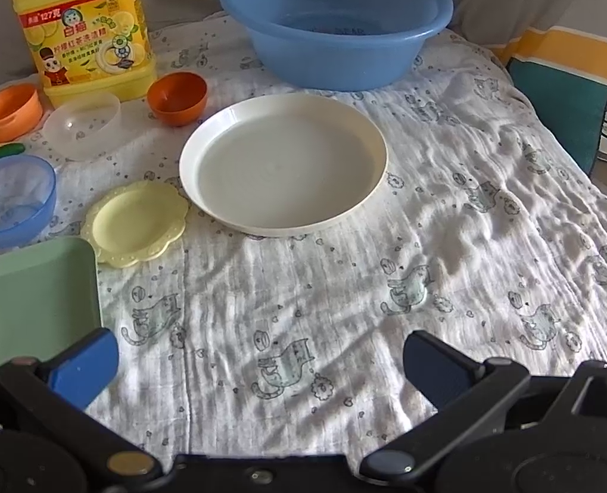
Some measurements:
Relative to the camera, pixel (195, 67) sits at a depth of 20.0 inches.
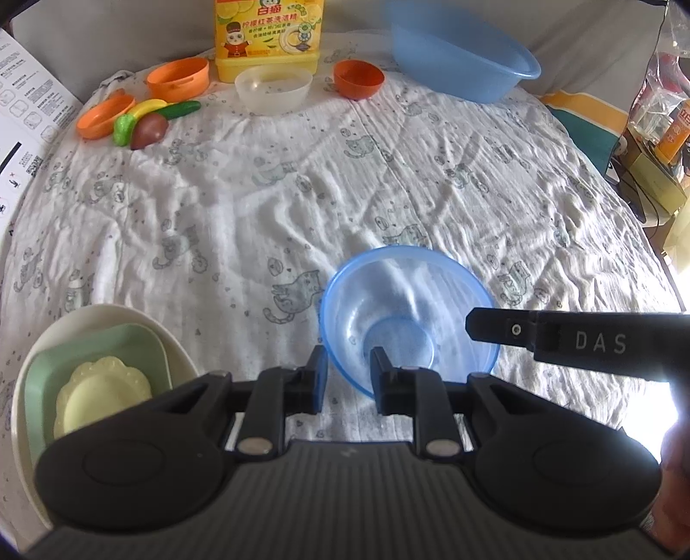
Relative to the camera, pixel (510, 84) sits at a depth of 14.7 inches.
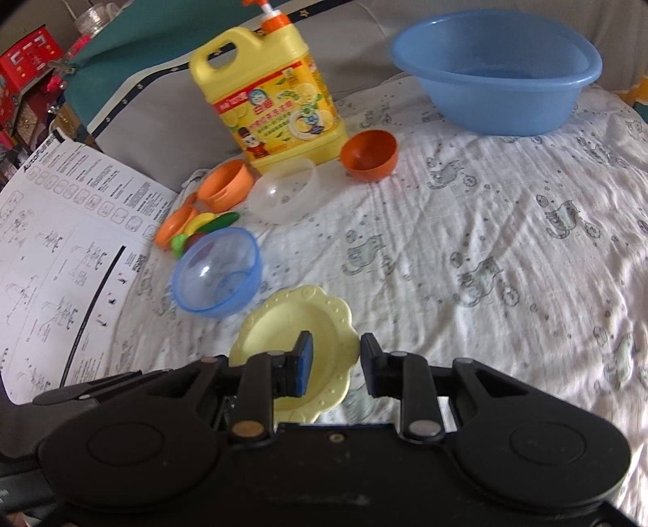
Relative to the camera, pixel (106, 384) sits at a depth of 5.4 inches.
